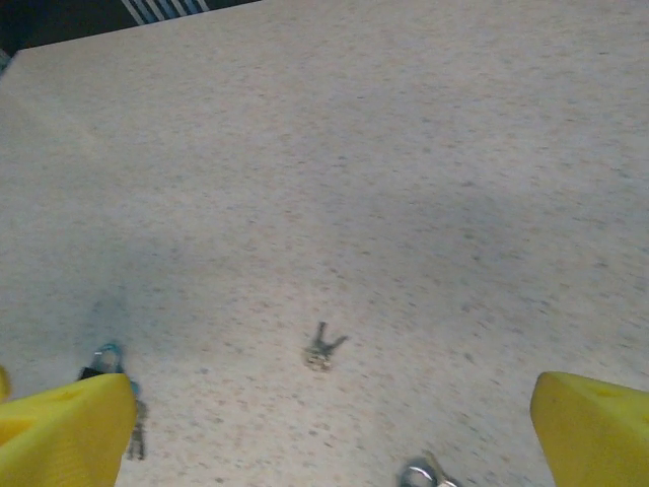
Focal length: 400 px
Which is the closer of the two, the padlock at (x=105, y=357) or the keys at (x=325, y=348)? Reply in plain English. Between the padlock at (x=105, y=357) and the keys at (x=325, y=348), the one more in the foreground is the keys.
does the camera sit more than 0.5 m from the spot at (x=246, y=458)
Answer yes or no. No
Looking at this photo, what's the depth of the spot at (x=436, y=28)? Reply in plain English. Measured from the camera, the spot at (x=436, y=28) is 0.383 m away.
